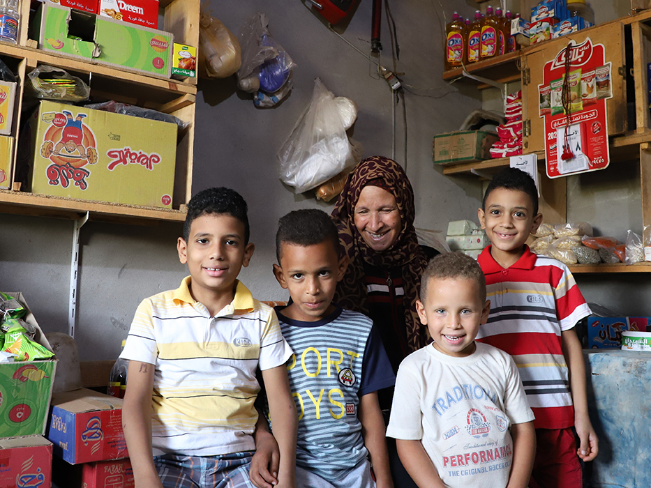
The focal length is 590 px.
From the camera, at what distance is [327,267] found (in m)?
1.45

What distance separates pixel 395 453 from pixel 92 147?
4.47 ft

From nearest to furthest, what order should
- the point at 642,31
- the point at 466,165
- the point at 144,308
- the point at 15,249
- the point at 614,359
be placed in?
the point at 144,308, the point at 614,359, the point at 15,249, the point at 642,31, the point at 466,165

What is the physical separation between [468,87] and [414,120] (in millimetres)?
531

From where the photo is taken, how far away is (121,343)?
2.31 m

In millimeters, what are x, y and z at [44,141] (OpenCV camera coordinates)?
(-891, -326, 1876)

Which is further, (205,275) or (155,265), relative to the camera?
(155,265)

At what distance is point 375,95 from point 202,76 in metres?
1.06

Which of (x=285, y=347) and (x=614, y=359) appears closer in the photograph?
(x=285, y=347)

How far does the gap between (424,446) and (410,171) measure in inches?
84.9

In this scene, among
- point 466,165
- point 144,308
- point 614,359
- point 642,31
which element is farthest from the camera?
point 466,165

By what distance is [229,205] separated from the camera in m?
1.45

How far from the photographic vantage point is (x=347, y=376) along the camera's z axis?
4.73ft

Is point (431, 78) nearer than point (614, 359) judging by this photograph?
No

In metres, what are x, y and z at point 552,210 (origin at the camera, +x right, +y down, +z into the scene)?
(1.24, -0.18, 3.17)

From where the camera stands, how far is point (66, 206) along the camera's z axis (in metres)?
1.90

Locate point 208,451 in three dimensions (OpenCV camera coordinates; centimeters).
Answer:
(-26, 46, 130)

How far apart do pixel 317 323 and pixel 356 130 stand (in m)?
1.78

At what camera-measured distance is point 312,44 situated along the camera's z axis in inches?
116

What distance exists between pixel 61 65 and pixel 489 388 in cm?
164

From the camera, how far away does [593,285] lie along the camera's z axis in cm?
301

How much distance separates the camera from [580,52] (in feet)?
9.09

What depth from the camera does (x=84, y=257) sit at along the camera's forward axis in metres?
2.22
